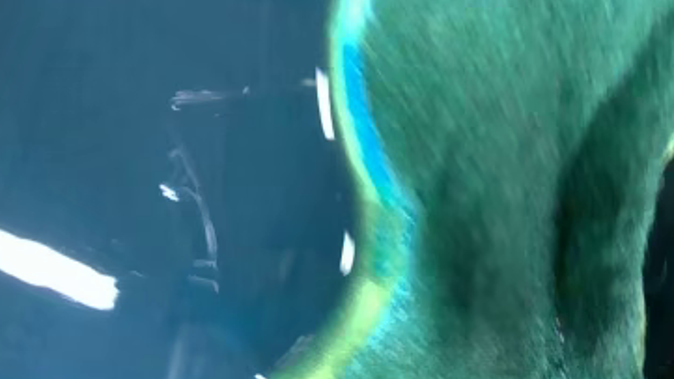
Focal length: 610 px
Of the point at <60, 96> and the green-yellow sponge at <534, 208>, the one sitting further away is the point at <60, 96>.
Of the point at <553, 196> and the point at <81, 195>, the one sitting further away is the point at <81, 195>.
Of the point at <116, 370> and the point at <633, 2>, the one sitting further away is the point at <116, 370>.
The image puts the point at <396, 340> at a depth of 10.3 centimetres.
The z-distance from the camera to the point at <252, 116> is 11.5 centimetres.
From the point at <396, 340> to the green-yellow sponge at <534, 208> it is 3.3 centimetres.
In the real scene, the point at <116, 370> and the point at <81, 195> are separated by 4.0 centimetres, point to point.
